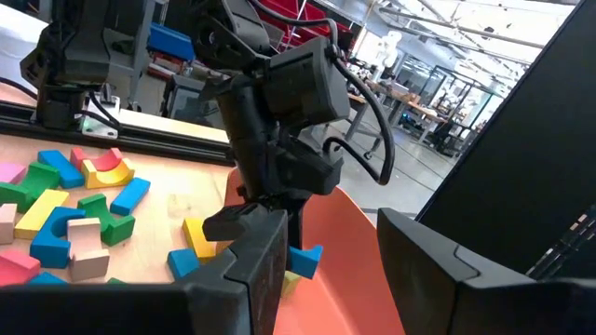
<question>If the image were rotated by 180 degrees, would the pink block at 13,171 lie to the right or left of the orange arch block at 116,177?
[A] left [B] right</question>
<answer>[B]</answer>
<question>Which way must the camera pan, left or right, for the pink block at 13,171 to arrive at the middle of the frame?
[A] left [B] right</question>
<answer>[A]</answer>
